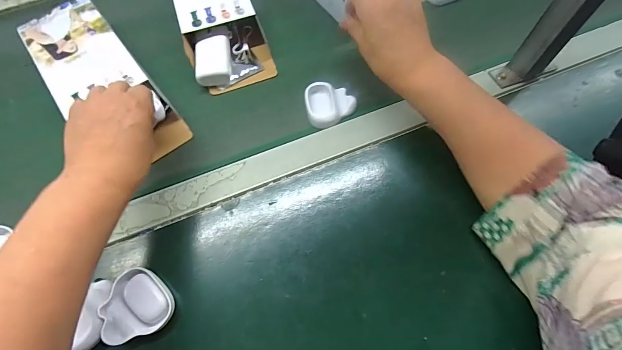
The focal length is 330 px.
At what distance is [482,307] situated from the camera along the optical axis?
31.6 centimetres

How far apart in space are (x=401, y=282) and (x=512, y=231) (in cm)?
11.1

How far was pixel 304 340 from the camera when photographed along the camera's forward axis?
0.31 m

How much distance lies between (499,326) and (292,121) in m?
0.29

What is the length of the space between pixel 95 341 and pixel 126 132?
0.630ft

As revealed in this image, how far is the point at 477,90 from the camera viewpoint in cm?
31.4

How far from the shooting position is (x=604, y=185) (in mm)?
270

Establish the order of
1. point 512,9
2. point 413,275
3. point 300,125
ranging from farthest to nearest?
point 512,9 → point 300,125 → point 413,275

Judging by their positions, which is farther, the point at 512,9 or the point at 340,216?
the point at 512,9

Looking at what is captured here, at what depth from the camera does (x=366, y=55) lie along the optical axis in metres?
0.35

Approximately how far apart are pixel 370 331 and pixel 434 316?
0.203ft

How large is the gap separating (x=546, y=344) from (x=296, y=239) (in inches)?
8.81

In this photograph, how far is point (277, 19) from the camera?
1.536 ft

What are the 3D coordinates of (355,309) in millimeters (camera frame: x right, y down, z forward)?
(42, 128, 317)

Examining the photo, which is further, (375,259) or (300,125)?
(300,125)

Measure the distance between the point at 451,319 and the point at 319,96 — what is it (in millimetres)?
275

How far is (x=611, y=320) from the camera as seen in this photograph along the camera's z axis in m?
0.21

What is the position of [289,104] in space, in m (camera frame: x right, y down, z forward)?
(-0.027, -0.088, 0.406)

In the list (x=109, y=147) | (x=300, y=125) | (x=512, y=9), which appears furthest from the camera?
(x=512, y=9)

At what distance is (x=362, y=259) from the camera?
1.102 ft

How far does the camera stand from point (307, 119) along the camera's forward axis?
39.7 centimetres

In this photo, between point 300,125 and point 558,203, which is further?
point 300,125

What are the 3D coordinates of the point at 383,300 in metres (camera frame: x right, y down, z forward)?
(0.069, 0.120, 0.319)
